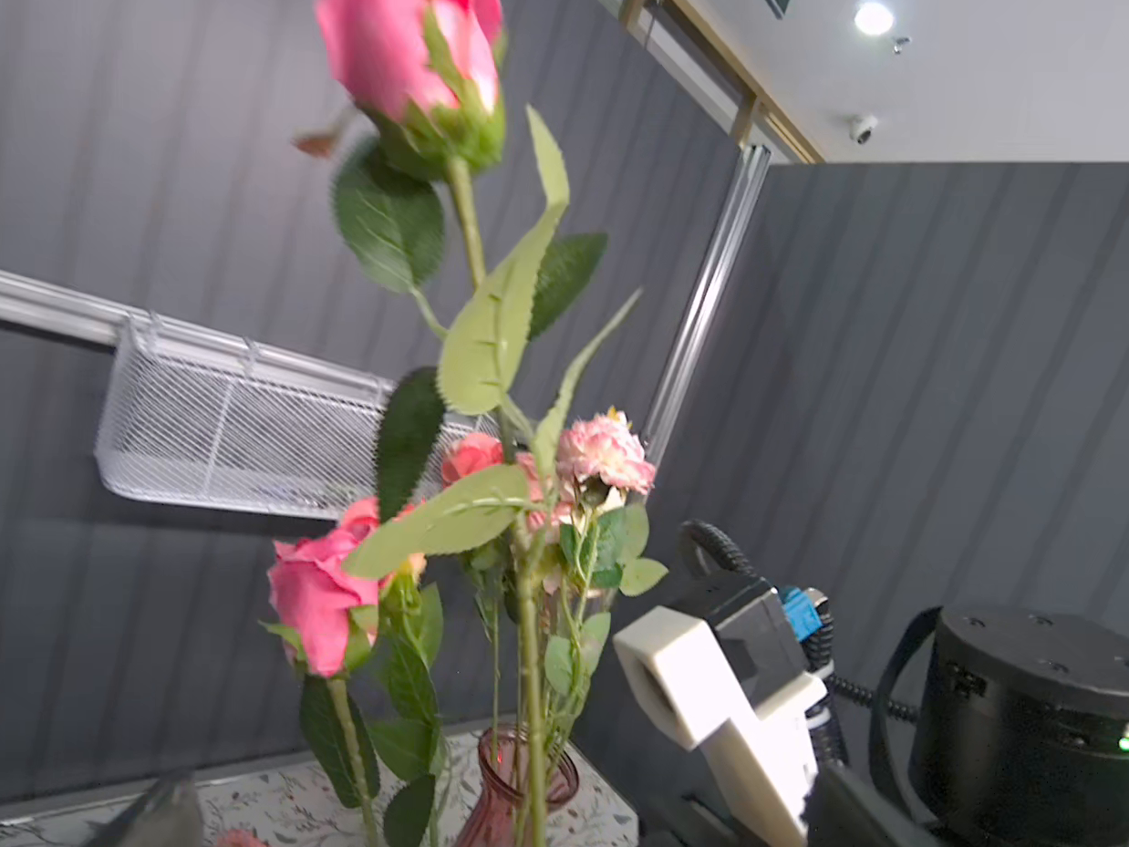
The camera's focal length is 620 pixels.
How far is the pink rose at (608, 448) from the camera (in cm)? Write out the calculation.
Physical size ≈ 5.1 cm
Opposite edges: (603, 481), (615, 410)
Size in the image = sqrt((615 - 603)^2 + (481 - 410)^2) = 72 px
Depth = focal length * physical size / size in the image = 620 * 5.1 / 72 = 43.9 cm
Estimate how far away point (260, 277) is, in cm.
60.0
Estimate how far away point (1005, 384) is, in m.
0.70
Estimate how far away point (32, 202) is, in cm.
48.3
